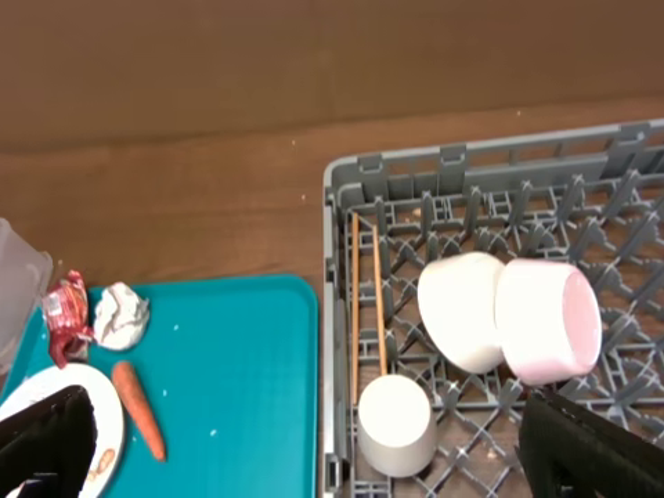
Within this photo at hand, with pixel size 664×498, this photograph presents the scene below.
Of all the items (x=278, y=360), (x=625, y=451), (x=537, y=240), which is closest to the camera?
(x=625, y=451)

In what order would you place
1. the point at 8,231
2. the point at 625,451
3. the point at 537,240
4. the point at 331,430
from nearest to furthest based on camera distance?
the point at 625,451 → the point at 331,430 → the point at 537,240 → the point at 8,231

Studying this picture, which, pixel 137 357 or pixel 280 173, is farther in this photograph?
pixel 280 173

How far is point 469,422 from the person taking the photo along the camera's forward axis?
43.9 centimetres

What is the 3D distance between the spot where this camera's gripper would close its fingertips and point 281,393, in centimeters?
43.5

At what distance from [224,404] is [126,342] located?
15.3 cm

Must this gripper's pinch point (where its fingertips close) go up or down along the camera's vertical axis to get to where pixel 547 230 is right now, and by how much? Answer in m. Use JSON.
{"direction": "up", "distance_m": 0.055}

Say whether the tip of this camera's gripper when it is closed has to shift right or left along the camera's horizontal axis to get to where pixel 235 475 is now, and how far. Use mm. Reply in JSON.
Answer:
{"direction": "left", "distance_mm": 97}

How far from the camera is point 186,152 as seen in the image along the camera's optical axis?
0.741m

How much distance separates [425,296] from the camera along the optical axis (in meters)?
0.428

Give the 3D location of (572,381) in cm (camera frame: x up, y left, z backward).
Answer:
(-11.1, -20.0, -38.6)

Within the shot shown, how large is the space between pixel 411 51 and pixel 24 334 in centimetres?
64.9

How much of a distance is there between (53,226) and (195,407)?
42.0 centimetres

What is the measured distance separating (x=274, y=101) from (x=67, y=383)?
48.6cm

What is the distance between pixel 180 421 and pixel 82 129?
550 mm

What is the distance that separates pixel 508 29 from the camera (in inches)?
22.29

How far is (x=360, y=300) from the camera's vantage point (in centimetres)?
53.3

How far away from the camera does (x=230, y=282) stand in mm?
581

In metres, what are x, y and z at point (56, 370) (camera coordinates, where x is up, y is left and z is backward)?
(-0.153, 0.348, -0.543)

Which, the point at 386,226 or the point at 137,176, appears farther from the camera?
the point at 137,176

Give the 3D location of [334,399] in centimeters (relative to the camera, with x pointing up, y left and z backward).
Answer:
(-13.4, -0.1, -40.3)

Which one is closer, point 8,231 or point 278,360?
point 278,360

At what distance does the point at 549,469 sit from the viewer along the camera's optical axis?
8.7 cm

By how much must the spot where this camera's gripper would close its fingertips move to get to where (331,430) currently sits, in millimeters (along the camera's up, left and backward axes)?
(-121, -5, -290)

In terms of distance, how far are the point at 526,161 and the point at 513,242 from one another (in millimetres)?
97

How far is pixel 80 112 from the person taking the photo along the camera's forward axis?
72.6cm

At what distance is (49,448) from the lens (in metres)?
0.076
